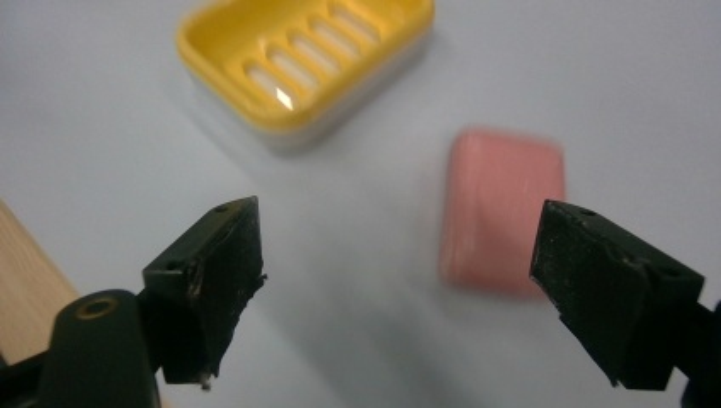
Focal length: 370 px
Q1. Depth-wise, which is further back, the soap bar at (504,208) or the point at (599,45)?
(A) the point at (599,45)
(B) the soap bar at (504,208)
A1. A

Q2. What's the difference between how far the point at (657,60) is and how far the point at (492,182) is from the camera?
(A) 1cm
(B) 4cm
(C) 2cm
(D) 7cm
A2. D

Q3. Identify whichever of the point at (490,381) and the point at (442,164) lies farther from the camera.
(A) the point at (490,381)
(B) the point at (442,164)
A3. B

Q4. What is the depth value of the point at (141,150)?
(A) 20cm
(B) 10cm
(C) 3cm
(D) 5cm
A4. A

